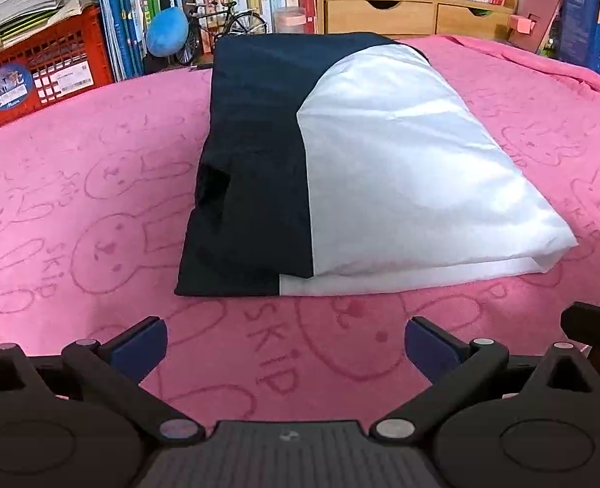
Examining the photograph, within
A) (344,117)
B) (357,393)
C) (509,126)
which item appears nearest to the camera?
(357,393)

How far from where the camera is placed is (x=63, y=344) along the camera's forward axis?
0.566 feet

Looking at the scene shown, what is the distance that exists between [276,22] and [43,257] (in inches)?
20.25

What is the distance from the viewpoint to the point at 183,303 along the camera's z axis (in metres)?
0.20

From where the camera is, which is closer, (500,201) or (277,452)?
(277,452)

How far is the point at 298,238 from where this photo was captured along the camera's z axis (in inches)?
7.50

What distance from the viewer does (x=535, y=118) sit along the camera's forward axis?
0.37 m

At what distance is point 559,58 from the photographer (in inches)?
20.49

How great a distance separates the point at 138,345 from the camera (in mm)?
107

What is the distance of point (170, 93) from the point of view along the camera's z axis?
41.9 centimetres

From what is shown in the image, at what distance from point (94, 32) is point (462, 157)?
0.51 m

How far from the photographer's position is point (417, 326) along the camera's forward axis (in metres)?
0.12

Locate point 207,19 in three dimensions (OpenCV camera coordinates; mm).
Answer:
(-147, -358, 500)

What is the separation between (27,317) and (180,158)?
183 millimetres

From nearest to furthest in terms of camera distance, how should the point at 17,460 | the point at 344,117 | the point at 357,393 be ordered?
the point at 17,460
the point at 357,393
the point at 344,117

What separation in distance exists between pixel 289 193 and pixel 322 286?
2.06 inches

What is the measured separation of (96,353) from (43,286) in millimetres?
160

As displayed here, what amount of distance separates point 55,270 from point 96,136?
0.20 metres

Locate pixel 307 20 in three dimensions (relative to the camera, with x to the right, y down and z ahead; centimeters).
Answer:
(1.5, -37.1, 53.7)

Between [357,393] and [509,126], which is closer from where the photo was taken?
[357,393]

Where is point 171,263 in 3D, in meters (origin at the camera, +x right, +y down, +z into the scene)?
(-0.078, 0.012, 0.216)

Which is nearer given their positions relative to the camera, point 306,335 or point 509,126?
point 306,335

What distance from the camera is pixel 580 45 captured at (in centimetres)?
45.7
